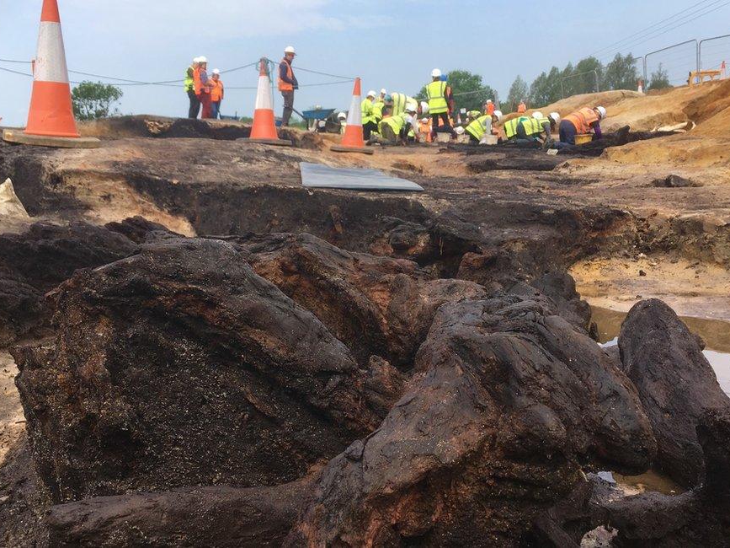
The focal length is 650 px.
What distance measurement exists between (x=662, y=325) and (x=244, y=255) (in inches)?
81.1

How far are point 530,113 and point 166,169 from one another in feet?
70.2

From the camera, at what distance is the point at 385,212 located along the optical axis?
5678 mm

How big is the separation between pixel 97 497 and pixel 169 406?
369 millimetres

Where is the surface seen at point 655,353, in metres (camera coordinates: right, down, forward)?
(1.33, 0.36, 2.97)

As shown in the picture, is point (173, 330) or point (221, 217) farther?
point (221, 217)

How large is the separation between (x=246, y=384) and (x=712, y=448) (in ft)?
5.06

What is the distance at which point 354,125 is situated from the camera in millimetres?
10592

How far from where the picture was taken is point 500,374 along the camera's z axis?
1835 millimetres

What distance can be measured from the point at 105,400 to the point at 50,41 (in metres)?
5.94

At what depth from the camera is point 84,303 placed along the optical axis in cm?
223

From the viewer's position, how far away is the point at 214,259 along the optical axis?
2.39m

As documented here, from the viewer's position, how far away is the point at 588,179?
8.47 meters

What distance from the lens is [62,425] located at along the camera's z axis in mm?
2124

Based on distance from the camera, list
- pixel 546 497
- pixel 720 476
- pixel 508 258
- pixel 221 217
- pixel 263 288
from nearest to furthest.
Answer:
1. pixel 546 497
2. pixel 720 476
3. pixel 263 288
4. pixel 508 258
5. pixel 221 217

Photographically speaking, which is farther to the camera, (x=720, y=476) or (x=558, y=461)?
(x=720, y=476)

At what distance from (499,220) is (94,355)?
4.32 metres

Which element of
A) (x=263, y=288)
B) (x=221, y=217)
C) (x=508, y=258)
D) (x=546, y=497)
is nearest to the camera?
(x=546, y=497)

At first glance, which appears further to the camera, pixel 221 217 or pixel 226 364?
pixel 221 217

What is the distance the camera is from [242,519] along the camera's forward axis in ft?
6.53

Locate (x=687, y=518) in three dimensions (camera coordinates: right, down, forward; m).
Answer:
(1.05, 0.79, 2.12)

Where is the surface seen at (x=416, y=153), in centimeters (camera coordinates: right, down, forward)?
(100, -234, 1261)

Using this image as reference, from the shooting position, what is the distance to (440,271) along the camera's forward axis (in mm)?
4510
